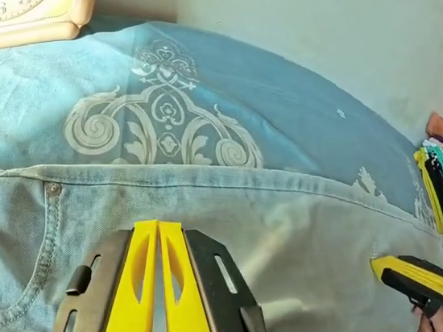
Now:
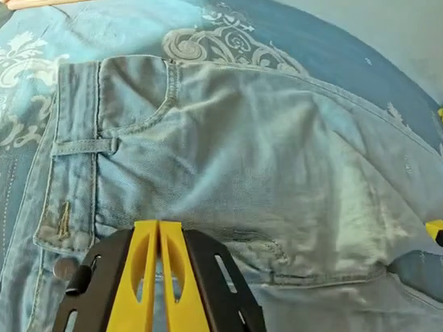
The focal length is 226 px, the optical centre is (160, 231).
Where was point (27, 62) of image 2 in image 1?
out of view
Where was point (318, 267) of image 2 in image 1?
out of view
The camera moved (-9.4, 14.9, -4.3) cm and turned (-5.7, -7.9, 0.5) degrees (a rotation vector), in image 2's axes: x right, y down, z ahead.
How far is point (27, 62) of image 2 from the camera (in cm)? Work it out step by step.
Match in image 1: out of view, so can't triangulate
Depth: about 29.3 cm
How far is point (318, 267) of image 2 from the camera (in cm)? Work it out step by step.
Match in image 1: out of view, so can't triangulate
Depth: about 23.5 cm
